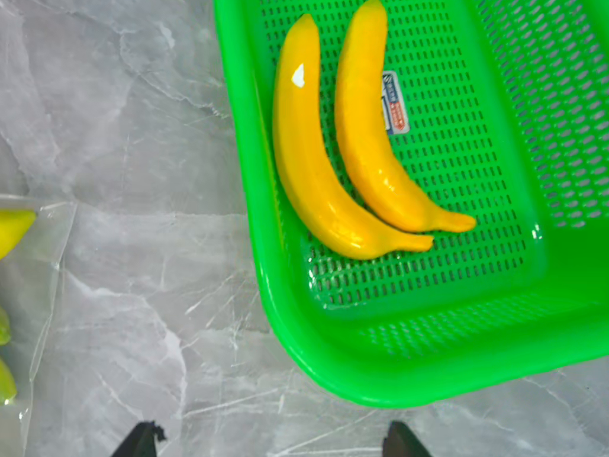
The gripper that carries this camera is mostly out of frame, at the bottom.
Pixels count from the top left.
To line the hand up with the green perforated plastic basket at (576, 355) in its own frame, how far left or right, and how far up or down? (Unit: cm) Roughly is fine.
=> 15 cm right, 6 cm down.
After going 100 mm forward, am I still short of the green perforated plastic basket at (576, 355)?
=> No.
